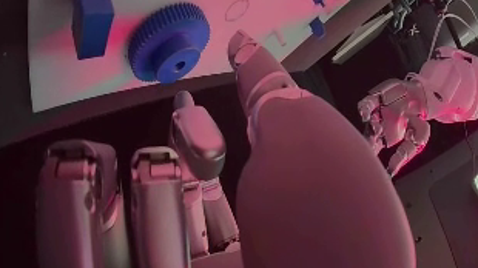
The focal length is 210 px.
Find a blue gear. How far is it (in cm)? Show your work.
Pixel: (168, 40)
Edges: (135, 77), (201, 11)
Size in pixels = sqrt((201 - 135)^2 + (77 - 11)^2) = 93 px
Physical size: about 5.6 cm
Distance from the camera = focal length * physical size / size in pixels = 210 * 5.6 / 93 = 12.6 cm
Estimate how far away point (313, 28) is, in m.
0.293
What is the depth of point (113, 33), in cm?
10.2
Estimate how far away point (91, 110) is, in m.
0.151
